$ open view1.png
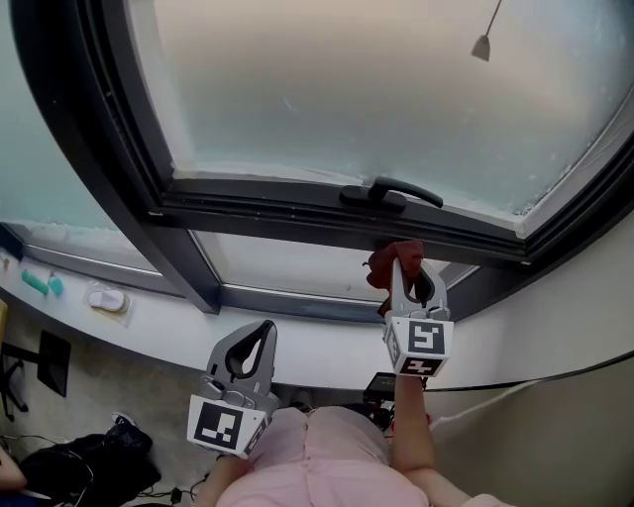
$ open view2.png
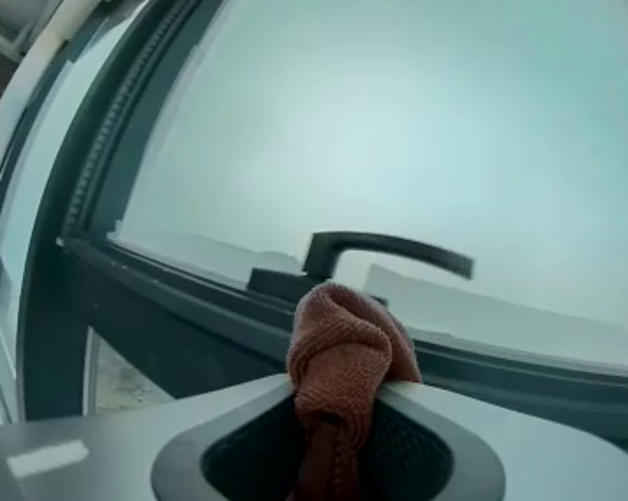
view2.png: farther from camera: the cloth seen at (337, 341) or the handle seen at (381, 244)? handle
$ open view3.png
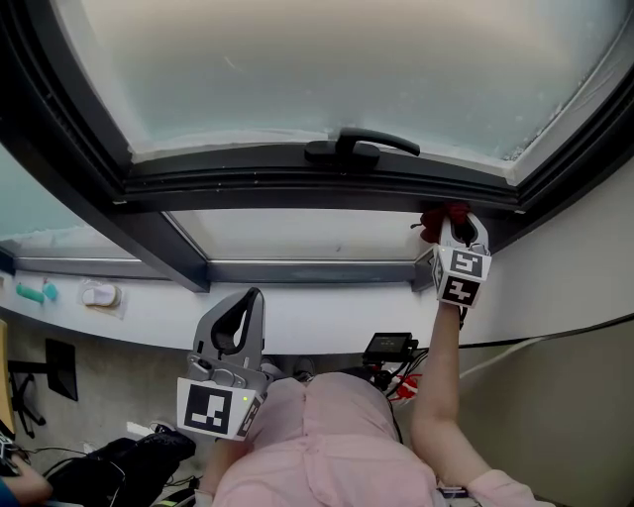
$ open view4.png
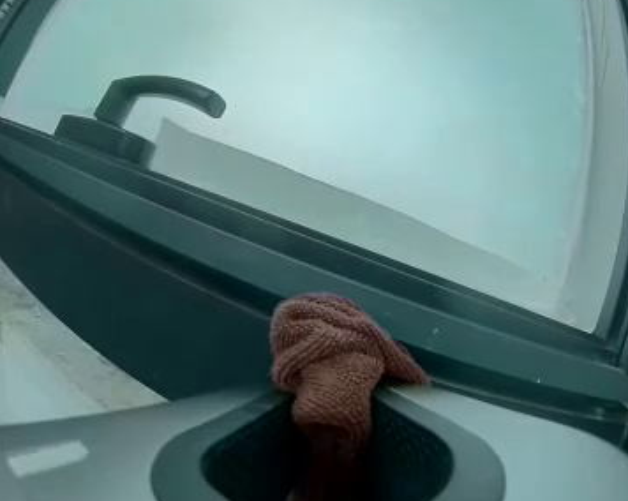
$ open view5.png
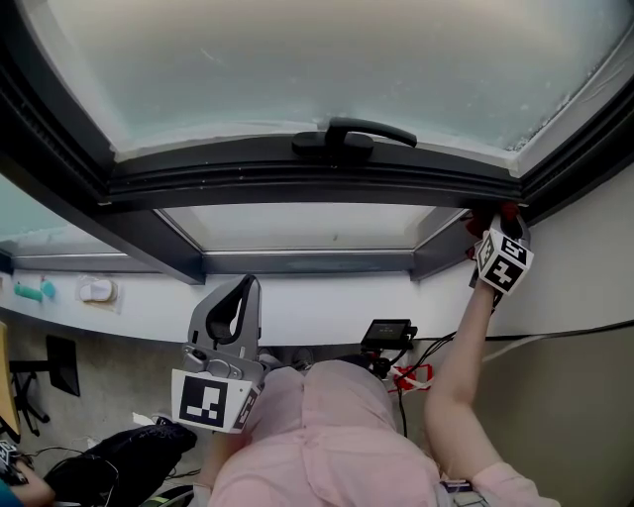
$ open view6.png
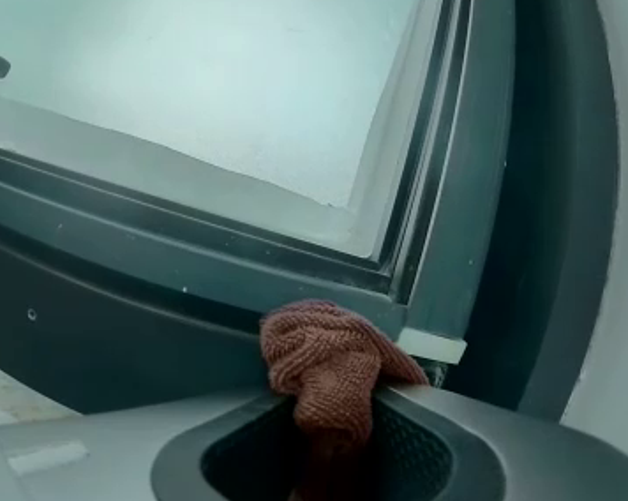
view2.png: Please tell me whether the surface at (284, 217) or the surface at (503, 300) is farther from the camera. surface at (284, 217)
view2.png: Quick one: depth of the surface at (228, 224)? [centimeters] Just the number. 29.8
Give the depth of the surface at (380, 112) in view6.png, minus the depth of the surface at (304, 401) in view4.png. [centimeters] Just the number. 9.3
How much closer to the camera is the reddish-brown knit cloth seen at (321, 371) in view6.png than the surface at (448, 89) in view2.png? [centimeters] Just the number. 14.0
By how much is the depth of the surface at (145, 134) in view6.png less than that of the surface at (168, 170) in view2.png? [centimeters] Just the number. 21.8
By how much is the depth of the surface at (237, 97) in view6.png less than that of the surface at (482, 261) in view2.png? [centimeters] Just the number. 2.5
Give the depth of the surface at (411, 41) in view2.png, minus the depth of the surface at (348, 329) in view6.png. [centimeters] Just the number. 16.2
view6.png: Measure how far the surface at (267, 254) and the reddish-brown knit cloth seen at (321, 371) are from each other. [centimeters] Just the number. 5.0
